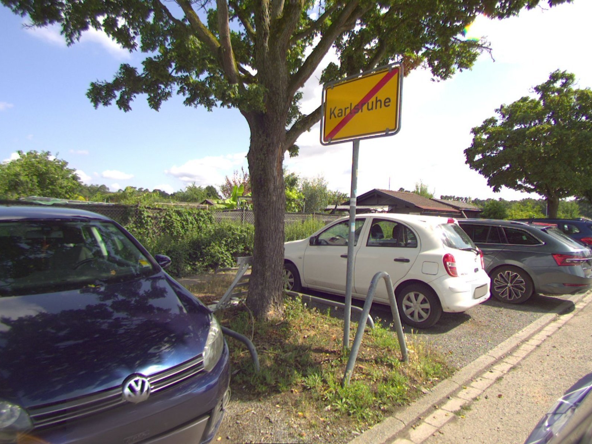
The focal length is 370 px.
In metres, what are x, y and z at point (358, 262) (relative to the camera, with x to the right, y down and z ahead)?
(0.97, 0.61, 5.78)

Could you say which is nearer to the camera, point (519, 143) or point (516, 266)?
point (516, 266)

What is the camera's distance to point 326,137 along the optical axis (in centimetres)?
420

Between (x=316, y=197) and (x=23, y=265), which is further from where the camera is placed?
(x=316, y=197)

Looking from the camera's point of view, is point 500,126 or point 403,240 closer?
point 403,240

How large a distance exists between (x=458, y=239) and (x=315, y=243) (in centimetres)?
230

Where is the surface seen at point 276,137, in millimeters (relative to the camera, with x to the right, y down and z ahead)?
(-231, -1000, 4475)

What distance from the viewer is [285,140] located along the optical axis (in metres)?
4.62

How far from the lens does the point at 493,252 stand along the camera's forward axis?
7060mm

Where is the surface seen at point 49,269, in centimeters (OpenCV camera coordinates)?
(-225, 42, 323)

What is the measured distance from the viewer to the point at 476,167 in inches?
577

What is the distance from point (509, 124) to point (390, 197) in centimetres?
853

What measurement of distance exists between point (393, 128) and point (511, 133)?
13.0 meters

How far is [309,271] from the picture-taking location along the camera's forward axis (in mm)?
6416

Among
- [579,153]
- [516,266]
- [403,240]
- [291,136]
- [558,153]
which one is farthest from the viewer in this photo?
[558,153]

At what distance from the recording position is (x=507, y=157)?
14207 millimetres

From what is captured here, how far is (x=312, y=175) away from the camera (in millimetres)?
21708

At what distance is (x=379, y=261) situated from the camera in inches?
219

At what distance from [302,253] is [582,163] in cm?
1527

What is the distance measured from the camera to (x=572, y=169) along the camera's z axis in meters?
14.0

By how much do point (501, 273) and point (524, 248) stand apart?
1.88 ft

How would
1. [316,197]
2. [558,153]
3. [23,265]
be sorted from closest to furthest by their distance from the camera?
[23,265] → [558,153] → [316,197]

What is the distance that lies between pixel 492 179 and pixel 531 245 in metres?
9.06
